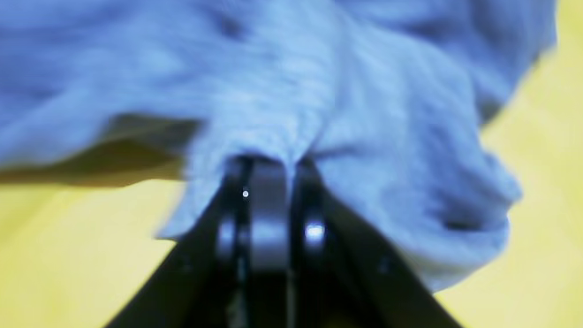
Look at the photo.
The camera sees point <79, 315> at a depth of 8 inches.
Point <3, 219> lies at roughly 7 inches from the camera.
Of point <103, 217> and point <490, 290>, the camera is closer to point <103, 217>.
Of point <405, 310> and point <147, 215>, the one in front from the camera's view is point <405, 310>.
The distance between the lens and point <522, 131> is 10 inches.
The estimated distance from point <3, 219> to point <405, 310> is 7 inches.
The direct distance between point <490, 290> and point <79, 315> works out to 8 inches.
